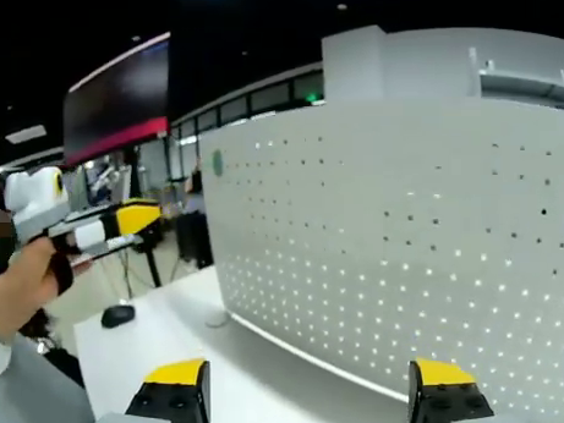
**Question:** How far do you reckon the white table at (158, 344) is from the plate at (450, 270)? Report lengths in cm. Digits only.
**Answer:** 50.4

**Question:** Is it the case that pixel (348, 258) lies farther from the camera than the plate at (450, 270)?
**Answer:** yes

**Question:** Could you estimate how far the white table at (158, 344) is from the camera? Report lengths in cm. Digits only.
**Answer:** 41.9

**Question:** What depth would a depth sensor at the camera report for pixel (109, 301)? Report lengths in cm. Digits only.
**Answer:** 216.9

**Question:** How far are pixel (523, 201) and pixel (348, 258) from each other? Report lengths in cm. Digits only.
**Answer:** 19.5

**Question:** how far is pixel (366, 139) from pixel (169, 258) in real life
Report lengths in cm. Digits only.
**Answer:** 345.0

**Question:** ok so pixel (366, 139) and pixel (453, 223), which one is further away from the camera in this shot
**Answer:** pixel (366, 139)

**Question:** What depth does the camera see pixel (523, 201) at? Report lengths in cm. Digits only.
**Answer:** 14.3

